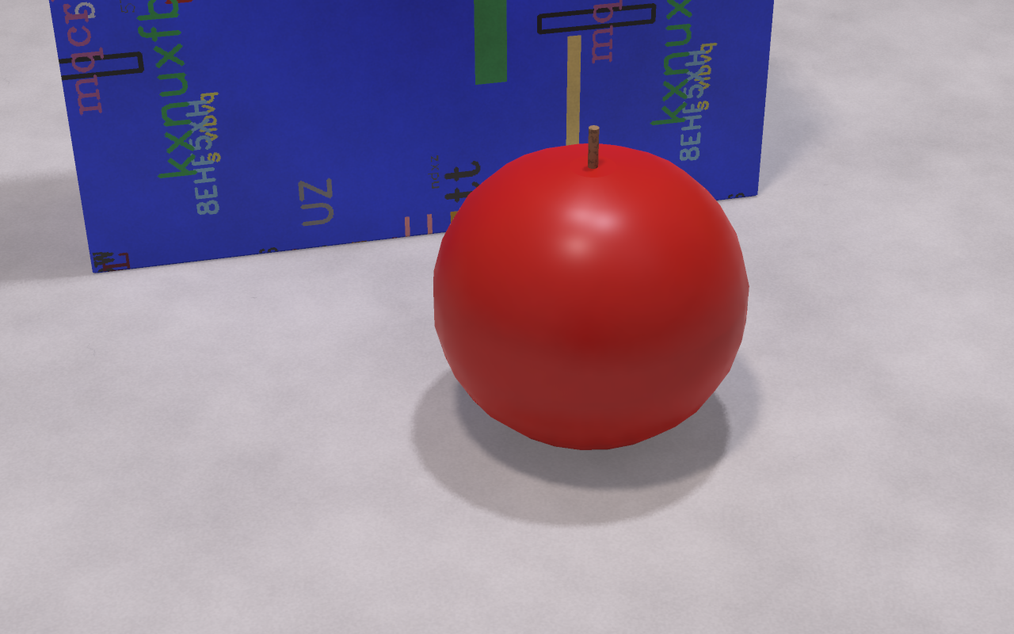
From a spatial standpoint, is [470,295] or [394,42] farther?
[394,42]

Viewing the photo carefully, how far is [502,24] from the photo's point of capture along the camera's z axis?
1.600 ft

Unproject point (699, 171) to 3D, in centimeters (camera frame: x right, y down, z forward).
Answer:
(6.0, -4.5, 52.9)

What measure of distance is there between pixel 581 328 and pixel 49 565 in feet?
0.442

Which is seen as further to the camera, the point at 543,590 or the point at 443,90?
the point at 443,90

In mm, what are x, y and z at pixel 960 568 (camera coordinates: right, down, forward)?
(104, 58, 389)

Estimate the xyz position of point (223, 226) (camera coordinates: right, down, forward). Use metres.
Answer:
(-0.084, -0.027, 0.502)

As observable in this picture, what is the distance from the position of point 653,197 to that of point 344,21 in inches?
5.00

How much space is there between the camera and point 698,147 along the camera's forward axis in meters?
0.524

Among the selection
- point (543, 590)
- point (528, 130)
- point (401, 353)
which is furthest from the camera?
point (528, 130)

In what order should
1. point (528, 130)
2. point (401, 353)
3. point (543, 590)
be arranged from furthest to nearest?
point (528, 130) > point (401, 353) > point (543, 590)

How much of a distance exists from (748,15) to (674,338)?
0.501 feet

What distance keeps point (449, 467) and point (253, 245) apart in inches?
4.77

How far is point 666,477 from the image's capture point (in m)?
0.418

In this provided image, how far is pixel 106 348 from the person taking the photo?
468mm

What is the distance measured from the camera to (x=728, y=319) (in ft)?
1.310

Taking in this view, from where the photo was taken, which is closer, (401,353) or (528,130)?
(401,353)

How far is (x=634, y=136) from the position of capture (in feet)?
1.696

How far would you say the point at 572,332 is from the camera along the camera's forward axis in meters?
0.384

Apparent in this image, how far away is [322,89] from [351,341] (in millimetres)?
74

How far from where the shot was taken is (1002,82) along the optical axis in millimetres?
611

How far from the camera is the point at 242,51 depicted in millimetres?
474

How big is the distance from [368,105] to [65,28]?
8.8 centimetres
